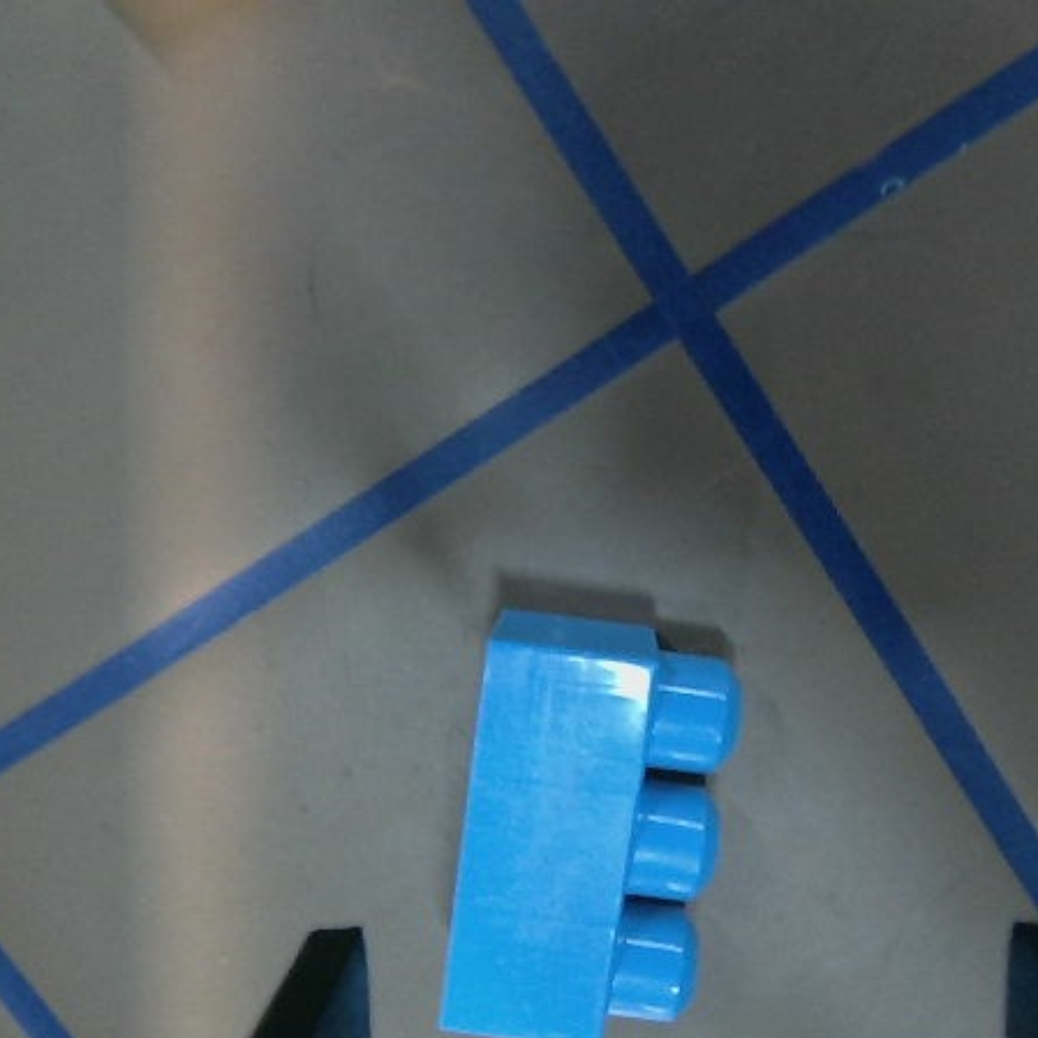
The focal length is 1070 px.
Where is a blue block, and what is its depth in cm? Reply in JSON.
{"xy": [586, 854], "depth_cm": 23.6}
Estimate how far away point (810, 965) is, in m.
0.27
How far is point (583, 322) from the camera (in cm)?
24.2
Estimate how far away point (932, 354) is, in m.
0.24
